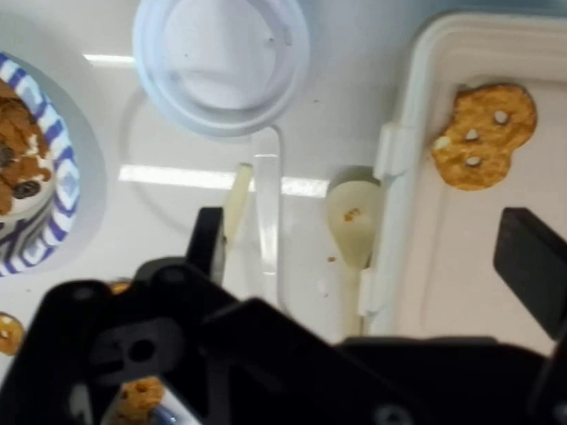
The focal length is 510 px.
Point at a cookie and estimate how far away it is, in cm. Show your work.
Position in the image: (491, 128)
Edges: (458, 188), (510, 84)
Size in pixels = sqrt((510 - 458)^2 + (188 - 84)^2) = 116 px
Physical size: about 6.1 cm
Depth = focal length * physical size / size in pixels = 510 * 6.1 / 116 = 26.8 cm
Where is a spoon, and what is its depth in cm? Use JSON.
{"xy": [356, 197], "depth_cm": 29.6}
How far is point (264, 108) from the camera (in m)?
0.279
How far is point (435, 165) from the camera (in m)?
0.281
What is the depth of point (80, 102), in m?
0.301
